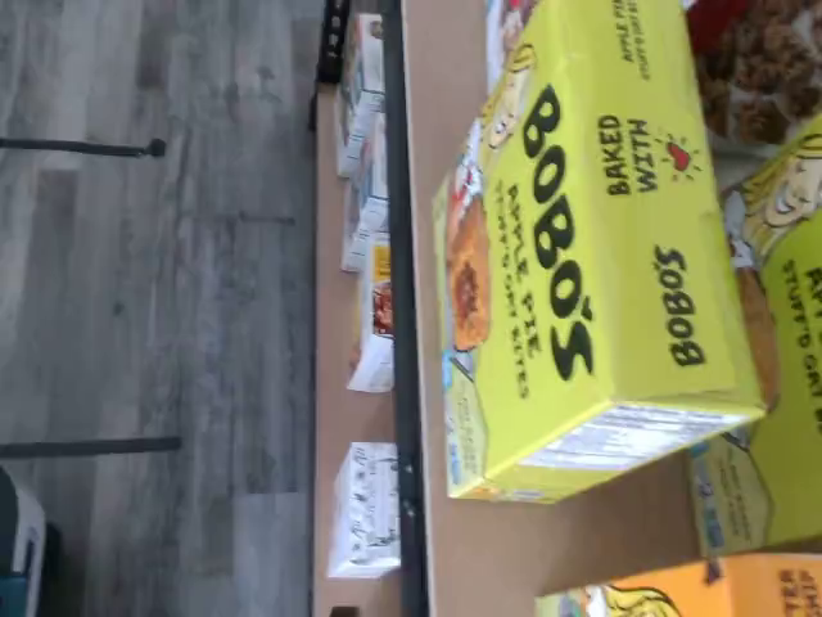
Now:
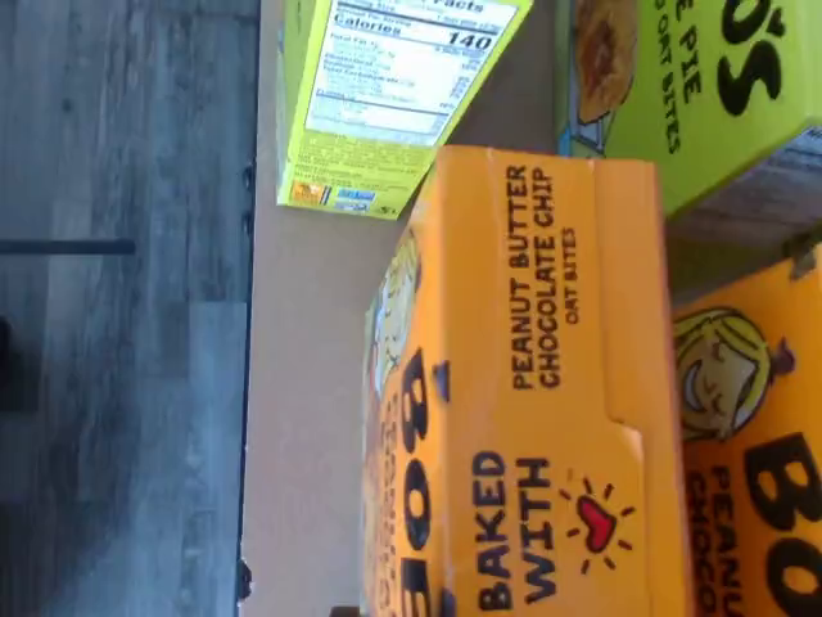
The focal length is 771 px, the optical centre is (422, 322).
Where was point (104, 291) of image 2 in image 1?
[151, 488]
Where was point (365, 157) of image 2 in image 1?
[551, 477]
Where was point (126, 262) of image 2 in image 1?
[172, 458]
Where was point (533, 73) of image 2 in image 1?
hidden
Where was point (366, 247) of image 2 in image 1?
[525, 534]
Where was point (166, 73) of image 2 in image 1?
[212, 274]
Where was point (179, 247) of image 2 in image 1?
[223, 441]
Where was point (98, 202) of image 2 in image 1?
[146, 400]
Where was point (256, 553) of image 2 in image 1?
out of view
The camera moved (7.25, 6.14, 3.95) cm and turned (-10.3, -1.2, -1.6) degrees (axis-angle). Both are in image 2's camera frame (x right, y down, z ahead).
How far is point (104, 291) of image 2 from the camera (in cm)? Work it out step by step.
In image 1: (151, 488)
Lens distortion: small
With the camera's turn undone = (151, 488) rotated by (10.3, 1.2, 1.6) degrees = (172, 339)
Disparity in x = 172 − 104 = 68 px
Pixels from centre = 172 − 422 = -250 px
Depth = (focal length × move right − pixels from centre × move ahead) ÷ disparity = (771 × 7.25 − (-250) × 3.95) ÷ 68 = (5589.75 − (-987.5)) ÷ 68 = 6577.25 ÷ 68 = 96.7 cm
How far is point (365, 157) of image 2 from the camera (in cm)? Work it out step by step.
In image 1: (551, 477)
Lens distortion: small
With the camera's turn undone = (551, 477) rotated by (10.3, 1.2, 1.6) degrees = (563, 340)
Disparity in x = 563 − 365 = 198 px
Pixels from centre = 563 − 422 = 141 px
Depth = (focal length × move right − pixels from centre × move ahead) ÷ disparity = (771 × 7.25 − 141 × 3.95) ÷ 198 = (5589.75 − 556.95) ÷ 198 = 5032.8 ÷ 198 = 25.4 cm
